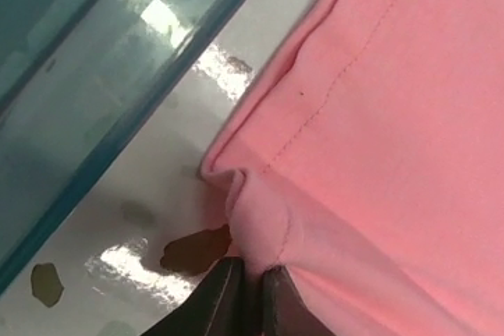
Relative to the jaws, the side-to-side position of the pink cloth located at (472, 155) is 0.084 meters to the right.
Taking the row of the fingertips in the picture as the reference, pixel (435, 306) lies below it.
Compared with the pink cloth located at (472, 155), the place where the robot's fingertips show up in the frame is lower.
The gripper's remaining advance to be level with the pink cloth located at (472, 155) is 0.068 meters.
